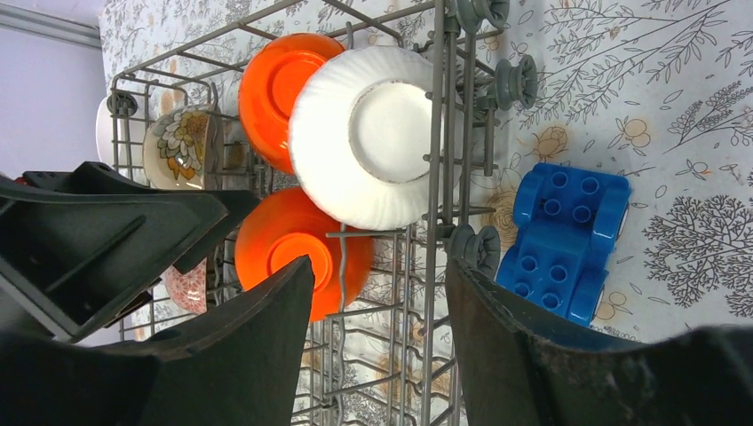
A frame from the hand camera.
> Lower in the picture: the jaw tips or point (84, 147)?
the jaw tips
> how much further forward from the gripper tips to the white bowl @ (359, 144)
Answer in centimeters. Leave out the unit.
7.5
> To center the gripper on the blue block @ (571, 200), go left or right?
right
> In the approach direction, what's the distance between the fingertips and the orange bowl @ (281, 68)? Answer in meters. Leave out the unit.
0.161
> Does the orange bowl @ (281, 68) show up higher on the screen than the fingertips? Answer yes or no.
yes
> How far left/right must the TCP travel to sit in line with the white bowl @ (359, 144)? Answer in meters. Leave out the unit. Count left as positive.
+0.010
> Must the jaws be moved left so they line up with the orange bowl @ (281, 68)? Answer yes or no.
yes
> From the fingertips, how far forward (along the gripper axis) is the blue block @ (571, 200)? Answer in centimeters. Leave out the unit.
6.4
